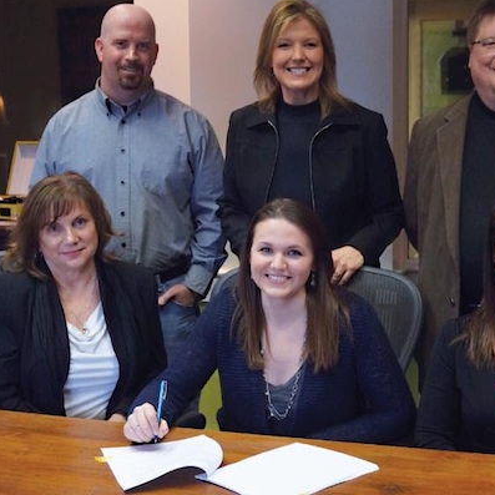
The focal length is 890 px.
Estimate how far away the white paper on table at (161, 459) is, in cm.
165.7
